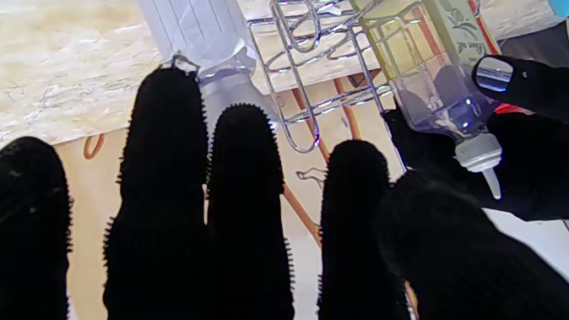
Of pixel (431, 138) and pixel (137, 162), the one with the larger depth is pixel (431, 138).
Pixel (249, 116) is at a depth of 4.3 inches.
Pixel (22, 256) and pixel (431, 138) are 8.9 inches apart.
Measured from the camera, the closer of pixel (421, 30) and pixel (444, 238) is pixel (444, 238).
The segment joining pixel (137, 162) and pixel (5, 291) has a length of 1.4 inches.
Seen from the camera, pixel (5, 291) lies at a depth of 3.4 inches.
